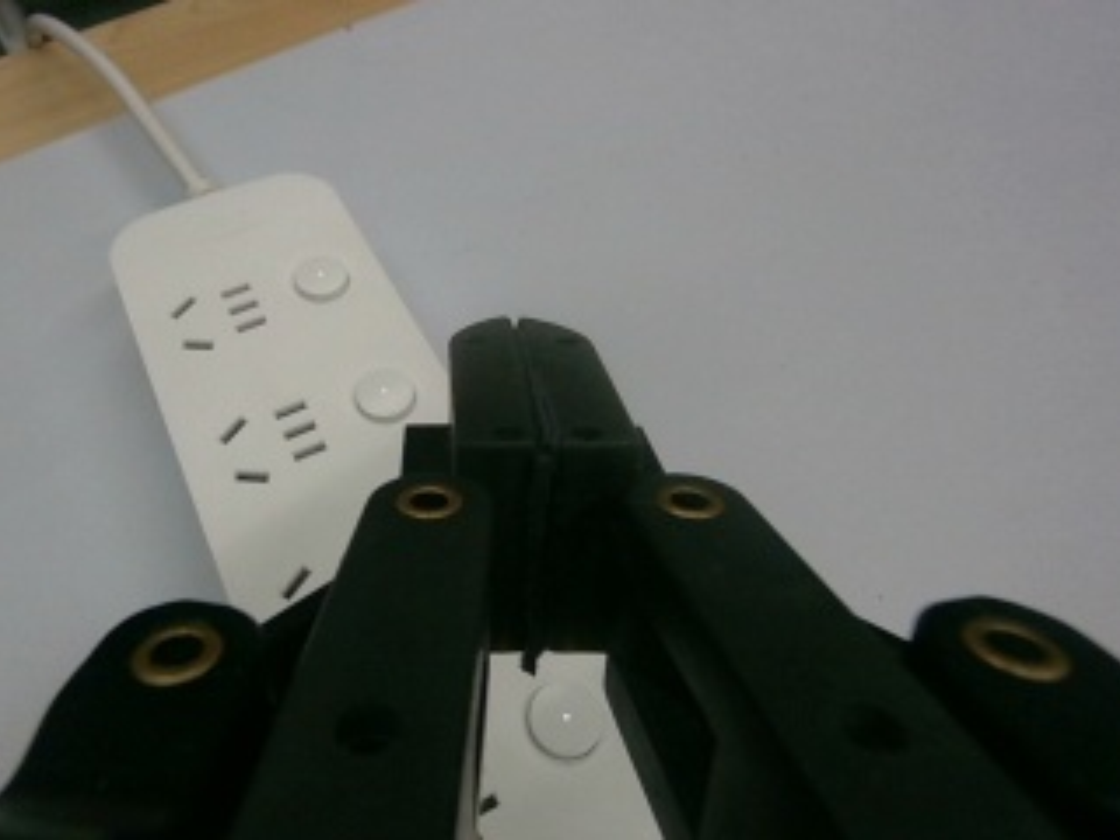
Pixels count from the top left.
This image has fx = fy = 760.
Width-wise, the round button at pixel (565,712) comes in at 1.3cm.
The round button at pixel (565,712) lies at roughly 14.3cm from the camera.
